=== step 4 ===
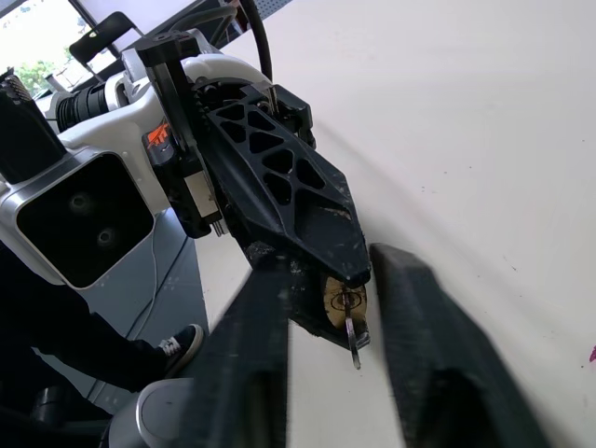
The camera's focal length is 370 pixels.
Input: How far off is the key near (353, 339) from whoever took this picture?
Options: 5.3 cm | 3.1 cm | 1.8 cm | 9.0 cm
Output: 9.0 cm
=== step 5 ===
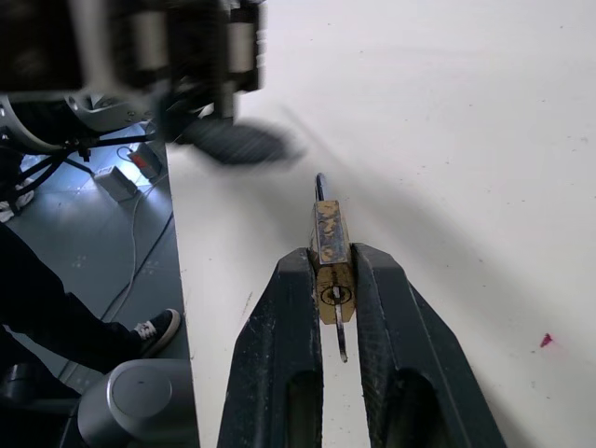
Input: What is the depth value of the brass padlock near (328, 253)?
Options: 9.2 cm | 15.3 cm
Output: 9.2 cm
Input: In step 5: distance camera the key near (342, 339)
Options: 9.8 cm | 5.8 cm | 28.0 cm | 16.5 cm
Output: 9.8 cm
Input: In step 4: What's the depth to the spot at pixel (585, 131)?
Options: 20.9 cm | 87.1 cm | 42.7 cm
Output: 20.9 cm
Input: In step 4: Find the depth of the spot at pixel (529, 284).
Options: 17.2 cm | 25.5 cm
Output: 17.2 cm
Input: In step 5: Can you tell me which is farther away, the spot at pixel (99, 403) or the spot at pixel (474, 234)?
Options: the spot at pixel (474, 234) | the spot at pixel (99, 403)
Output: the spot at pixel (99, 403)
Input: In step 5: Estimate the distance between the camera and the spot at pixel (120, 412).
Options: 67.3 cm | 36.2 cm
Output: 36.2 cm
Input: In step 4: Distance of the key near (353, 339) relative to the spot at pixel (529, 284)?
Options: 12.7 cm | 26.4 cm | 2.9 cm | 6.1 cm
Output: 12.7 cm
